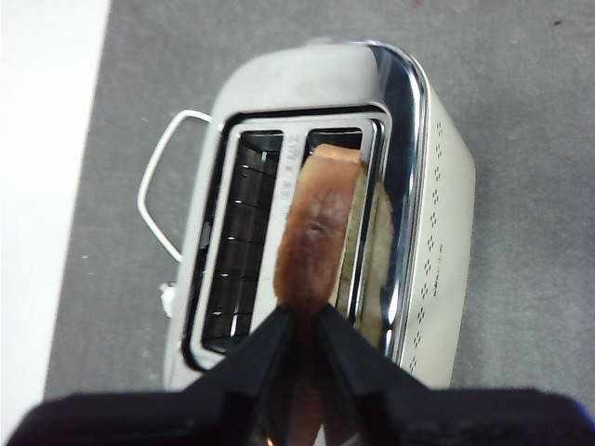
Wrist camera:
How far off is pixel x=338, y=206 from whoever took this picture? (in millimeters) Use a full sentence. Pixel x=338, y=206 is at a depth of 115 mm.
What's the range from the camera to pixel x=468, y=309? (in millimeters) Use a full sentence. Pixel x=468, y=309 sits 355 mm from the camera.
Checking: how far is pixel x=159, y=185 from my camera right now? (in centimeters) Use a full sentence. The range from the camera to pixel x=159, y=185 is 57.5 cm.
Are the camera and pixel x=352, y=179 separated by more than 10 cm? Yes.
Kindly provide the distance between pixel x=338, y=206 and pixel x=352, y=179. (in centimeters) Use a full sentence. As the crow flies, pixel x=338, y=206 to pixel x=352, y=179 is 1.0 cm.
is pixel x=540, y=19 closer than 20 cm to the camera No.
